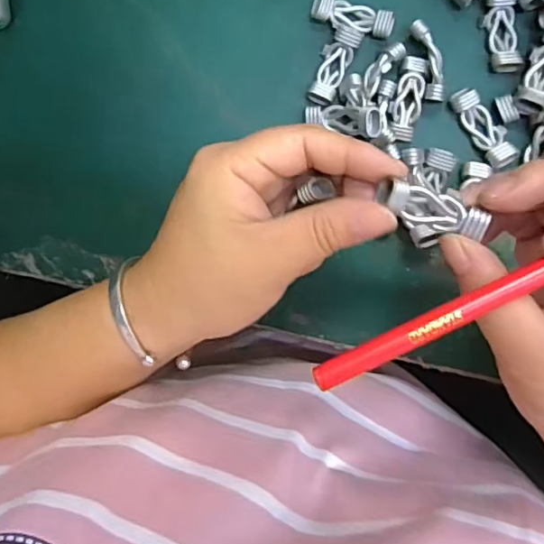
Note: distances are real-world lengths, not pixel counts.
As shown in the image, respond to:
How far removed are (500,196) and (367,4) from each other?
5.84 inches

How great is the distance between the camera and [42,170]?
320 millimetres

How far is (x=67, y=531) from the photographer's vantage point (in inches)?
7.46

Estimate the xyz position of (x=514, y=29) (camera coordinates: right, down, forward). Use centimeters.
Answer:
(13.3, -13.5, 29.4)

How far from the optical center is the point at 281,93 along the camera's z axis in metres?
0.300

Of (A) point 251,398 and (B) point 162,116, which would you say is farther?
(B) point 162,116

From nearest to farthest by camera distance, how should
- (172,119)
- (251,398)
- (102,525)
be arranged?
(102,525)
(251,398)
(172,119)

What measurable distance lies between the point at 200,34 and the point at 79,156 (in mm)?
104

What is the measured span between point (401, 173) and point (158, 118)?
157 mm

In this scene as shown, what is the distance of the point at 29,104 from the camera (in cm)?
31.4

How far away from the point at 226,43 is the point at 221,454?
21.2cm

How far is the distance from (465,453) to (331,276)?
107 mm

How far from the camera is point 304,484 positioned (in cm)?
25.3

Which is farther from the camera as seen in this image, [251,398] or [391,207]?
[251,398]

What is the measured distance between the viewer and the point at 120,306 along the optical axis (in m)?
0.236

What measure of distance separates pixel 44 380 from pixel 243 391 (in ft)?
0.304

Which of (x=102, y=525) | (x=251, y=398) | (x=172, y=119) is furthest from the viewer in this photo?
(x=172, y=119)

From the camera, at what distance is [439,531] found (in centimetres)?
24.1

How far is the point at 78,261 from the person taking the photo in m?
0.322

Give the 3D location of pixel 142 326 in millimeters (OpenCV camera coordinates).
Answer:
(-55, 20, 234)

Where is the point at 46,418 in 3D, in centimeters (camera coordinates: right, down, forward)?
(-10.0, 6.1, 25.1)

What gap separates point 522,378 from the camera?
23.4 cm
